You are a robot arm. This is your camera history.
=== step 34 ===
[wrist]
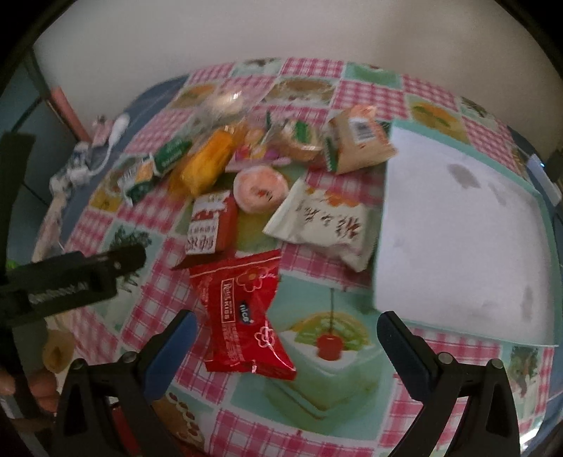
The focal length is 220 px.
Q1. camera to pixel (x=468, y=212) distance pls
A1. 6.9 inches

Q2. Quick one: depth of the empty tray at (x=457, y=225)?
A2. 6.7 inches

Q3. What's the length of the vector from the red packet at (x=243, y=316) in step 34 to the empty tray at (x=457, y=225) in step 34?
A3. 8.6 inches

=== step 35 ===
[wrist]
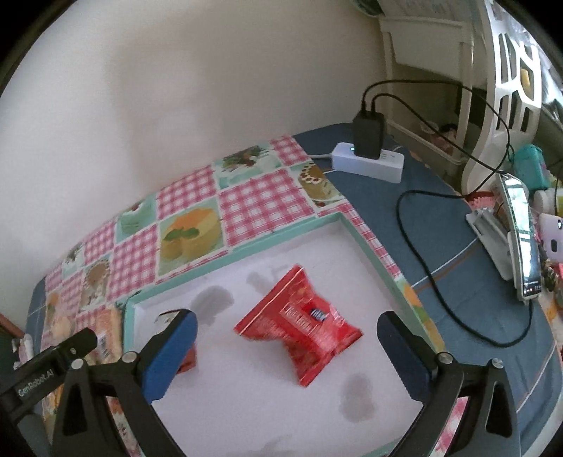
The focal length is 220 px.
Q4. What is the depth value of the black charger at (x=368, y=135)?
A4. 10.1 inches

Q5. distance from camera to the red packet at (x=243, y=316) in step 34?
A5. 4.6 inches

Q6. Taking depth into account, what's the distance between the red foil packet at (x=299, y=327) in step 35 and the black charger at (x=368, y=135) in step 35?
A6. 10.3 inches

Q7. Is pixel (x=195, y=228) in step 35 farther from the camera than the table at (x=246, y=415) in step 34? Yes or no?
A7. Yes

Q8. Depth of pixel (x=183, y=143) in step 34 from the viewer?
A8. 8.4 inches

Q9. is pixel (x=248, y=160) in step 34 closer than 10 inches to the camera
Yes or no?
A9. Yes

